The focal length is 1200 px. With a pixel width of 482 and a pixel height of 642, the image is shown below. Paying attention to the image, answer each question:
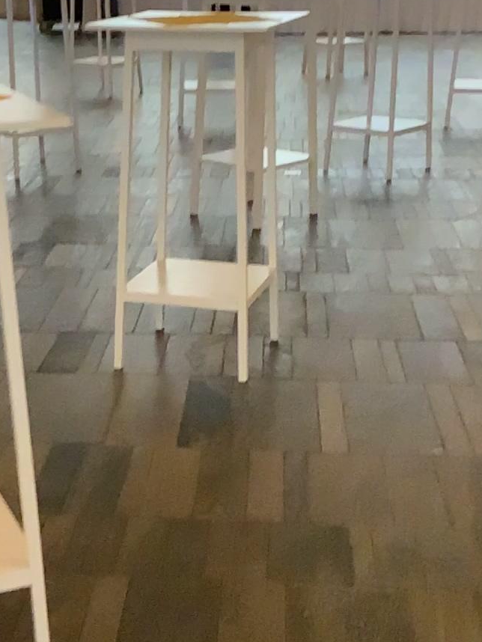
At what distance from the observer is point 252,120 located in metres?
3.90

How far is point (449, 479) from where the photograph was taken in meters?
3.44

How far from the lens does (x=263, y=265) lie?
4083 mm

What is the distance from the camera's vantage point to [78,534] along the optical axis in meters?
3.08

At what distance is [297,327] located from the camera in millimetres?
4663

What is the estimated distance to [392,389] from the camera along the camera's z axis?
4.09 meters

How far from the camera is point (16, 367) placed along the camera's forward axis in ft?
7.18

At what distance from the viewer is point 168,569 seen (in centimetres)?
293
